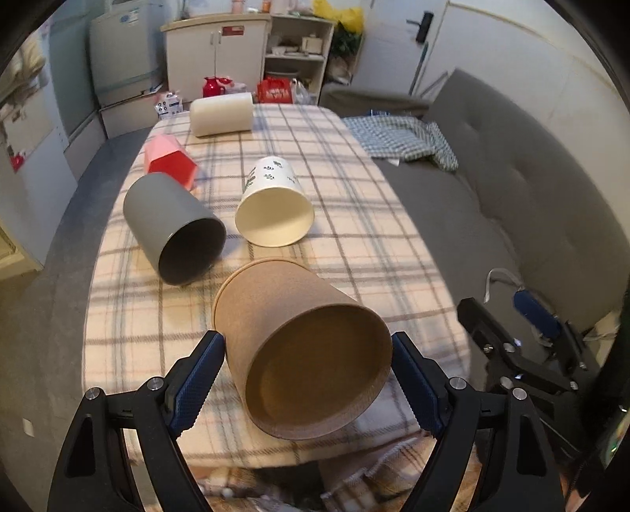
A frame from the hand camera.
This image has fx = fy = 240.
Q: How far into the scene is point (357, 456), counting from the camera?
A: approx. 0.15 m
Q: Tell me the distance from the viewpoint to point (256, 336).
A: approx. 0.09 m
Q: Depth of point (240, 96) minus depth of point (216, 284)?
A: approx. 0.10 m
Q: Distance of point (167, 336) relative to point (216, 284)?
A: approx. 0.07 m
Q: Which sits in front relative to the camera, point (297, 461) or point (365, 212)?
A: point (297, 461)
